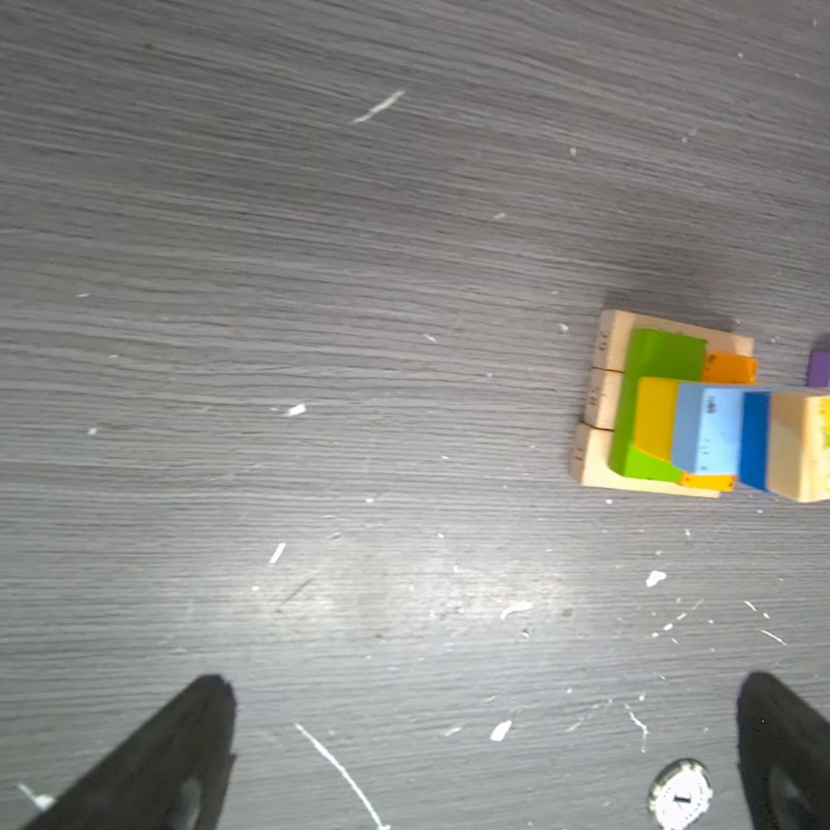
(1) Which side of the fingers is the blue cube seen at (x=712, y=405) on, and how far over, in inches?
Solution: right 3.2 in
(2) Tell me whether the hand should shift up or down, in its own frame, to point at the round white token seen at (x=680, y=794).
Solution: down
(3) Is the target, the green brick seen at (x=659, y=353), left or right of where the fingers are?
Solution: right
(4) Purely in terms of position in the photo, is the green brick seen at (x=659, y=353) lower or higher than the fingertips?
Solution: higher
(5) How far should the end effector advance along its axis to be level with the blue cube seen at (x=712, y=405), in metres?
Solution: approximately 0.097 m
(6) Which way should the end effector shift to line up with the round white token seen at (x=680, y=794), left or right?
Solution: right
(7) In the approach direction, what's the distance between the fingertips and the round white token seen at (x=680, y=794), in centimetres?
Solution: approximately 10.7 cm
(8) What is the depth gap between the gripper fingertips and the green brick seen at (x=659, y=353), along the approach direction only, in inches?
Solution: approximately 5.7 in
